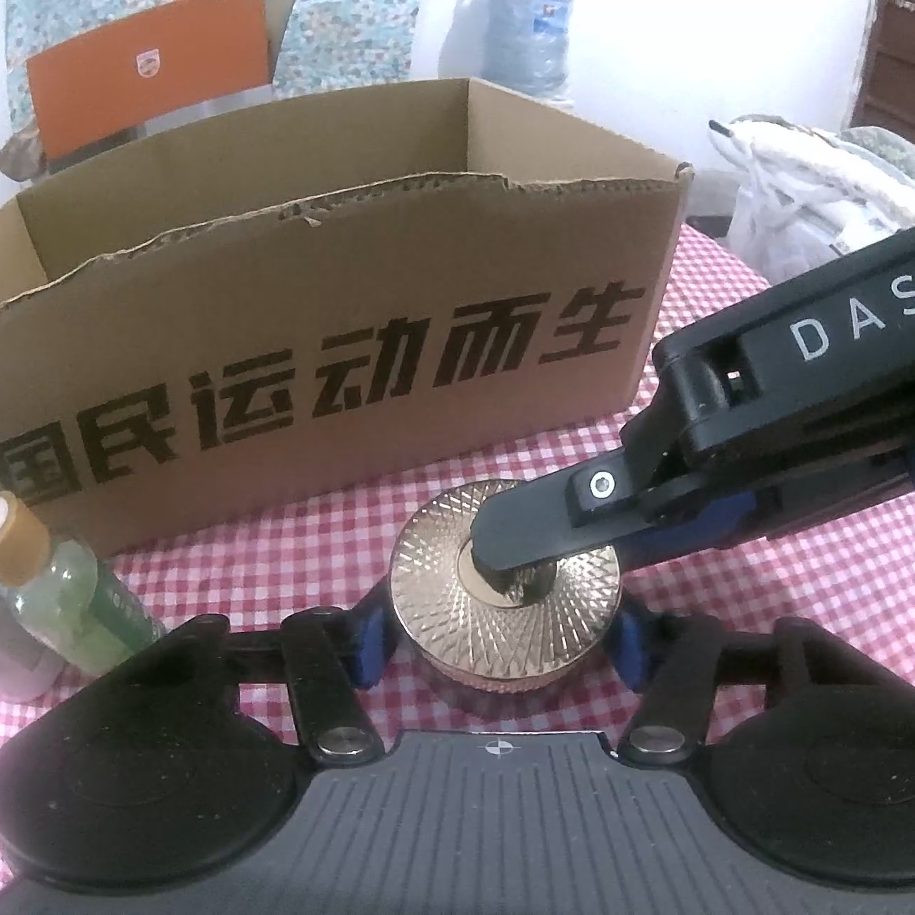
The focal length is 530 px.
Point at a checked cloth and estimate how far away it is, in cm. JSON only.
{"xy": [740, 591], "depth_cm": 16.5}
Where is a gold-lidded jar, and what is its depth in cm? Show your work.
Location: (454, 612)
Edge pixels: (406, 522), (588, 656)
Apparent size = √((588 − 406)² + (656 − 522)²) = 226 px
Actual size ≈ 5.4 cm
Depth = focal length × actual size ÷ apparent size = 530 × 5.4 ÷ 226 = 12.7 cm
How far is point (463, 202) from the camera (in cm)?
12.3
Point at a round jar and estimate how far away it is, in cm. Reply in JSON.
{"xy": [505, 612], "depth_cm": 11.5}
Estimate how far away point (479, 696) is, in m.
0.140
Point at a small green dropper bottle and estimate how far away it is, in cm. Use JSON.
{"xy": [70, 604], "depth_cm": 9.6}
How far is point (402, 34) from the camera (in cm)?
113.1
